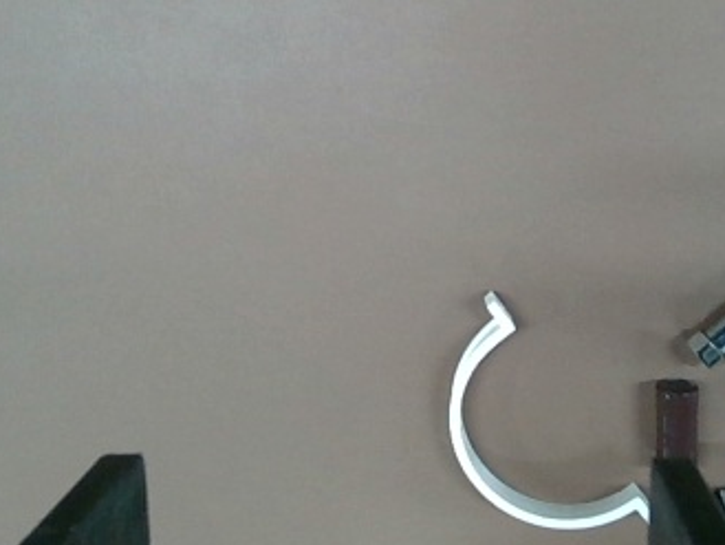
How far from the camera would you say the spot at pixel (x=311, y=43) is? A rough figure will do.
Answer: 23 inches
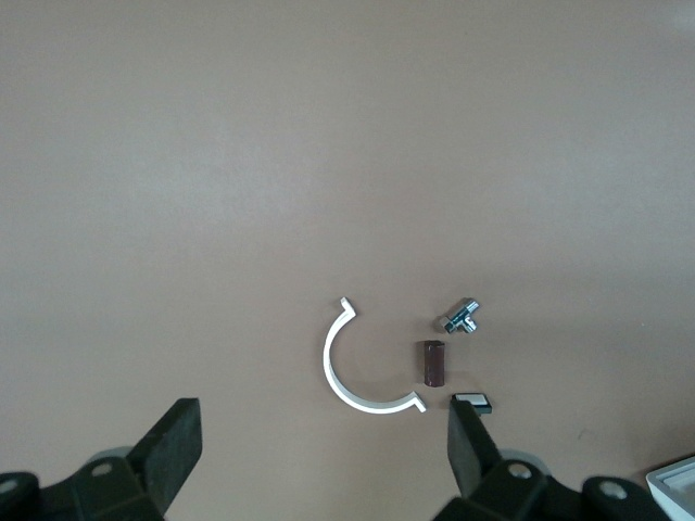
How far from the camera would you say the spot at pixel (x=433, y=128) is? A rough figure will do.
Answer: 23 inches
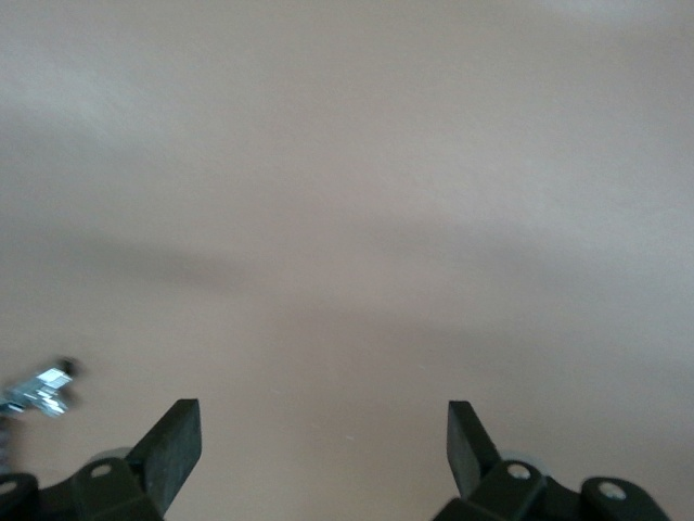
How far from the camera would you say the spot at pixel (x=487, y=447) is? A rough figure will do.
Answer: 5 inches
